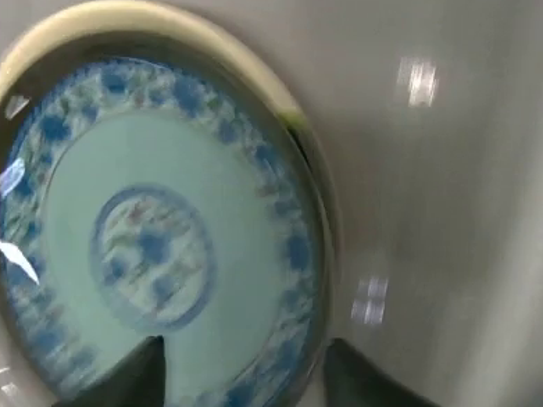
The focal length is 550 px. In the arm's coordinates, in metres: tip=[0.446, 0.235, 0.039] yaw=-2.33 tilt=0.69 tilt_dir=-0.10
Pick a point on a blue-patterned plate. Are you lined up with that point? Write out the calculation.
Blue-patterned plate: at (149, 242)
Where the gripper would land if lowered straight down: (289, 309)
Offset right in the picture ≈ -0.053 m
Offset up in the picture ≈ 0.016 m
Picture right, in the arm's axes = (cos(yaw), sin(yaw)) = (cos(-2.33), sin(-2.33)) = (-0.688, -0.725)
Picture up, in the arm's axes = (-sin(yaw), cos(yaw)) = (0.725, -0.688)
Move = offset right × picture right + offset up × picture up = -0.053 × (-0.688, -0.725) + 0.016 × (0.725, -0.688) = (0.048, 0.027) m
New position = tip + move = (0.446, 0.235) + (0.048, 0.027) = (0.494, 0.262) m
Distance to move = √(0.048² + 0.027²) = 0.055 m
Lined up (within 0.02 m)? 0.055 ≥ 0.02, so no
